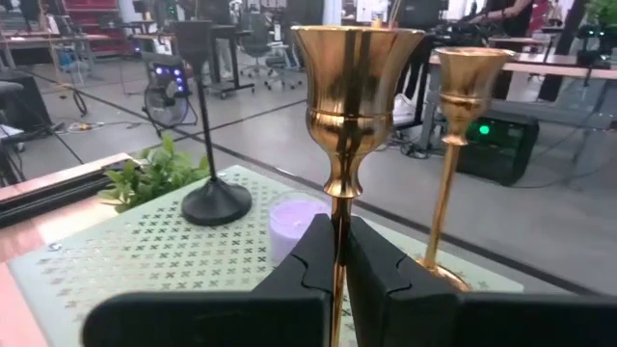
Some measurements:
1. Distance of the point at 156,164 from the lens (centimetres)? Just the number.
42
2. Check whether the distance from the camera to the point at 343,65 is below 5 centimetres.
No.
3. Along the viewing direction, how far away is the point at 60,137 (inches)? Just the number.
118
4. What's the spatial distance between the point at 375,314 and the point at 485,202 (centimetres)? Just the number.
235
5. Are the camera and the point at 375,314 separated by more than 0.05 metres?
Yes.
